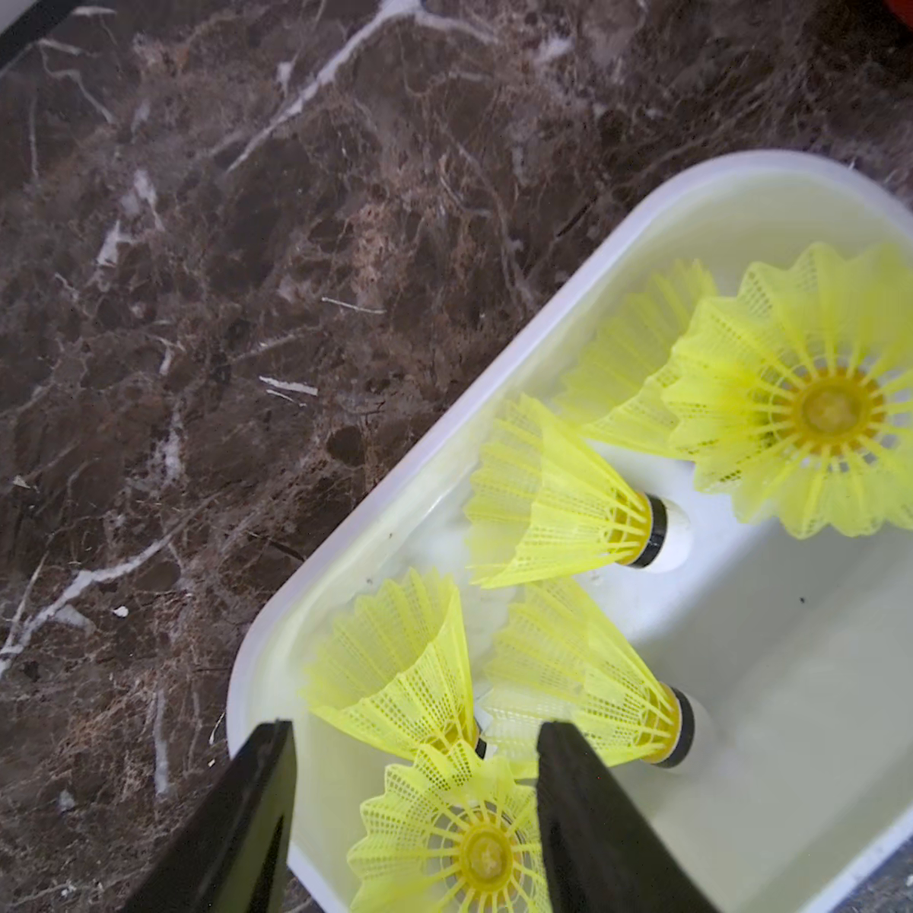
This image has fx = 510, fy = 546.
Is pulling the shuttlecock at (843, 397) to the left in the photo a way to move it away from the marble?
no
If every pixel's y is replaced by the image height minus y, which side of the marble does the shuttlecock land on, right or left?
right
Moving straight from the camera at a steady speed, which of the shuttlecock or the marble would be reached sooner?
the shuttlecock
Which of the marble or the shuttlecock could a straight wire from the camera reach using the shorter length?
the shuttlecock
